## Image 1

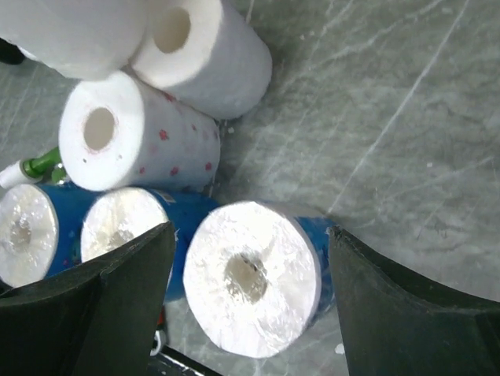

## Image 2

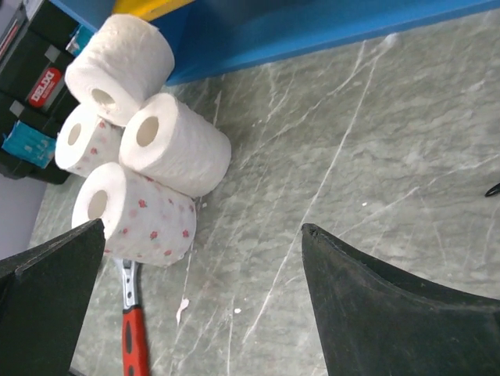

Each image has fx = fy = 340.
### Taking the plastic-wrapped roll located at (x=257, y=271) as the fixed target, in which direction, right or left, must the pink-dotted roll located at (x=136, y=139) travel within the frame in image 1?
right

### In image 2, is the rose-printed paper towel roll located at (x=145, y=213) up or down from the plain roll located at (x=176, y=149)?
down

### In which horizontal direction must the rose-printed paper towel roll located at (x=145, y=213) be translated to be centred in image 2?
right

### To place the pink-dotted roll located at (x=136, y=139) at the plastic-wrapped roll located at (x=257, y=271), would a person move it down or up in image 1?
down

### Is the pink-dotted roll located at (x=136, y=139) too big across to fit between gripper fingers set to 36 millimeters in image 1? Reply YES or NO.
YES

